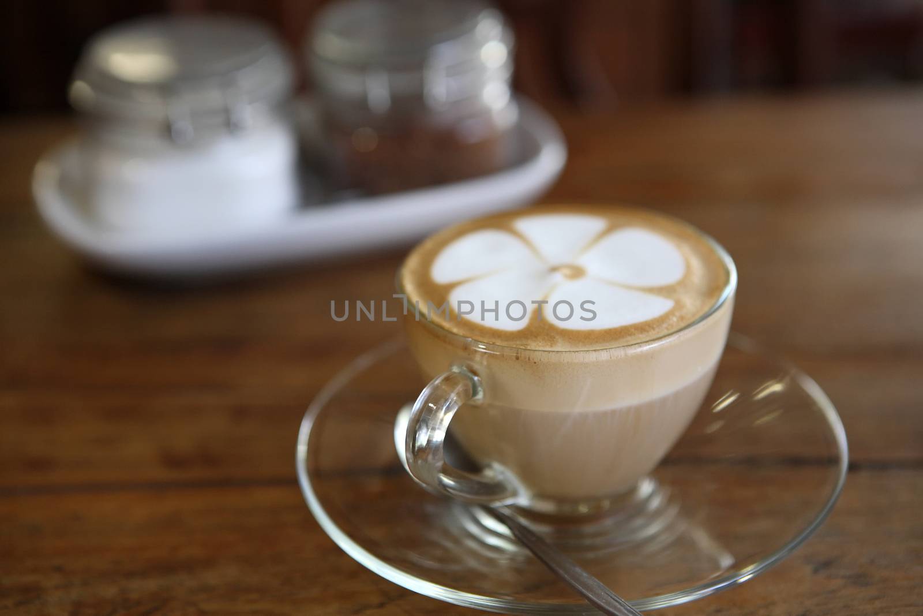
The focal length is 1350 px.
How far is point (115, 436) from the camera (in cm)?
51.7
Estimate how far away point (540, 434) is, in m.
0.434
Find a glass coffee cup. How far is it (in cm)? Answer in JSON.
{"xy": [564, 388], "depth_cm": 42.0}
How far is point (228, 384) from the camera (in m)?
0.548
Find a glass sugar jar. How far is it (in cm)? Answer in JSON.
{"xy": [184, 126], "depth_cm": 61.4}
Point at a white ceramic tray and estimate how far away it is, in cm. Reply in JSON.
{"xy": [309, 218], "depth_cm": 61.6}
